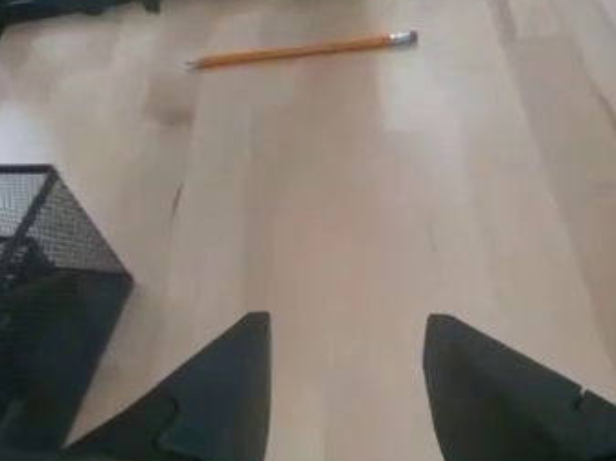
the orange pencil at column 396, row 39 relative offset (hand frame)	right by 75 mm / up by 54 mm / forward by 430 mm
